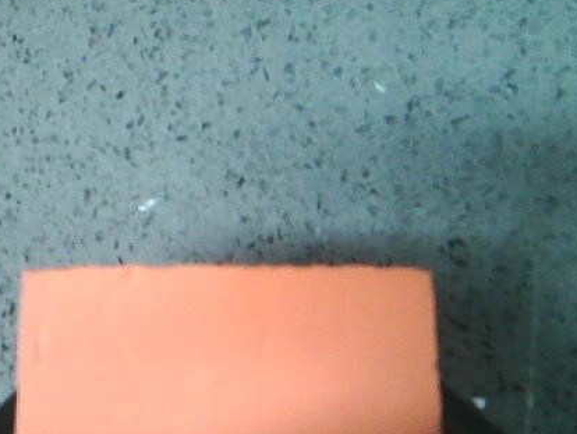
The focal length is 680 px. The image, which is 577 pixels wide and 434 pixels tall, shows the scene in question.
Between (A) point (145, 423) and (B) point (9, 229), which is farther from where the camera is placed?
(B) point (9, 229)

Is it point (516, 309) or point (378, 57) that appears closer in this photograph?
point (516, 309)

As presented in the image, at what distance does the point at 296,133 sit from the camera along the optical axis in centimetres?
17.4

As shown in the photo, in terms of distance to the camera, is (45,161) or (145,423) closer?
(145,423)

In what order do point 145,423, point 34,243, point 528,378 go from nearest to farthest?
point 145,423
point 528,378
point 34,243

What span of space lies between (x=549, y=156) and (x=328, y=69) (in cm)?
5.7

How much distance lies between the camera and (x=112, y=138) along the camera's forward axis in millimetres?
180

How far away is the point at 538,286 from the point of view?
15.6 cm

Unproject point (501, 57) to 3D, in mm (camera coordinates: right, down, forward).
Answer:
(51, -38, 172)

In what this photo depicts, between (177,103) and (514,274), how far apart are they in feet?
0.306

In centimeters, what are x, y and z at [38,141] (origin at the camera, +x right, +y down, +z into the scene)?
(-6.9, -2.1, 18.3)

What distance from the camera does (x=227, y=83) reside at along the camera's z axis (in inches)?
7.08

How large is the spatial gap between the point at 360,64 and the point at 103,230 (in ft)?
0.256

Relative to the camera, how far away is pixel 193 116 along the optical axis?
0.179 m

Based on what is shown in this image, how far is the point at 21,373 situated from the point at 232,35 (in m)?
0.121

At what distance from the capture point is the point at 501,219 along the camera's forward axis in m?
0.161

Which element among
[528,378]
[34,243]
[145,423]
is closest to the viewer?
[145,423]

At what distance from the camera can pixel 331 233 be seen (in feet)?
0.544

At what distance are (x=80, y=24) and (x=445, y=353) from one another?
13.2cm

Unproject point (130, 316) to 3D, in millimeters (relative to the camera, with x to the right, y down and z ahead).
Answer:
(-21, 13, 88)

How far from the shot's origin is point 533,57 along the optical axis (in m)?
0.171

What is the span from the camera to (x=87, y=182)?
17.8 centimetres
